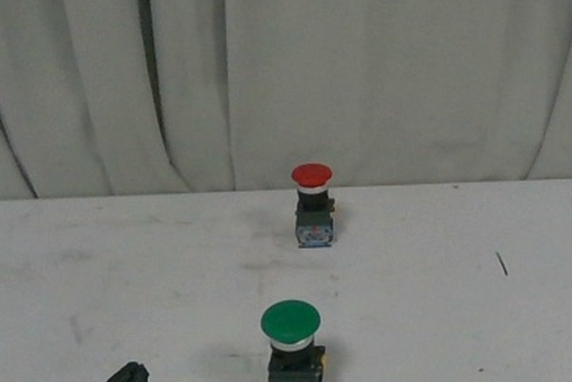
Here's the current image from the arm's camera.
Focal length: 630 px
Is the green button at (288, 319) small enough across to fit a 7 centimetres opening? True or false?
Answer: True.
